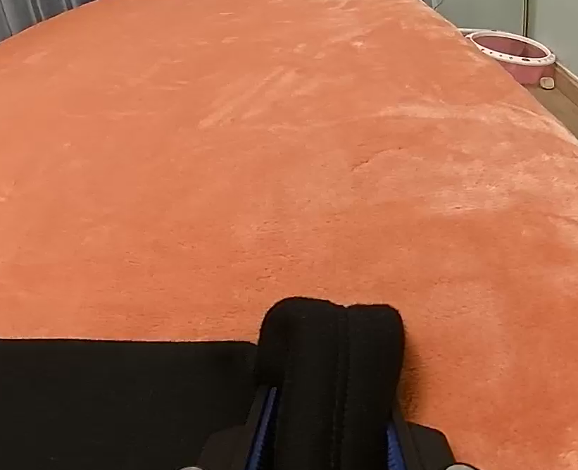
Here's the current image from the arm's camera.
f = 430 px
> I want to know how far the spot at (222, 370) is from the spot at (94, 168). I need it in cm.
Around 18.0 centimeters, point to point.
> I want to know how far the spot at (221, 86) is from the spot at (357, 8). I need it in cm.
Around 22.5 centimeters, point to point.
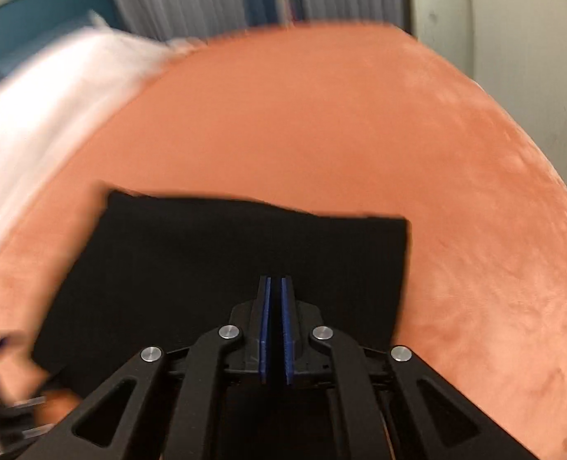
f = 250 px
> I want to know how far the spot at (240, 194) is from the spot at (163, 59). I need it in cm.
Around 122.0 centimeters, point to point.
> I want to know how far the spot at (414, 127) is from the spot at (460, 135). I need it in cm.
Around 7.8 centimeters, point to point.
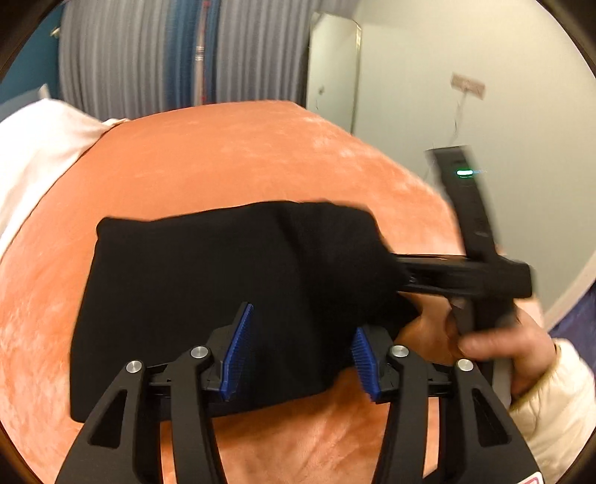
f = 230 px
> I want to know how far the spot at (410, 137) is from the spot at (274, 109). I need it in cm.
Around 102.3 centimeters, point to point.
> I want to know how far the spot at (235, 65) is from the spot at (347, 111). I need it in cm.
Around 125.6 centimeters, point to point.
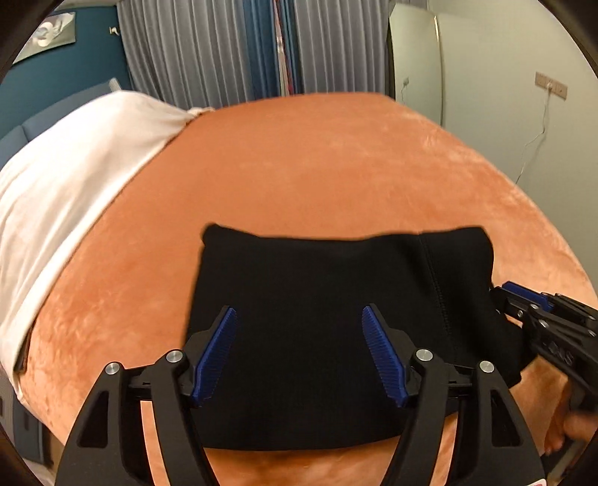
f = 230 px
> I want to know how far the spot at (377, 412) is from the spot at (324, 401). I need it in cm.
Around 4.6 centimeters, point to point.
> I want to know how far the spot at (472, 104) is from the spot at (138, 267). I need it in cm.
Around 222.7 centimeters, point to point.
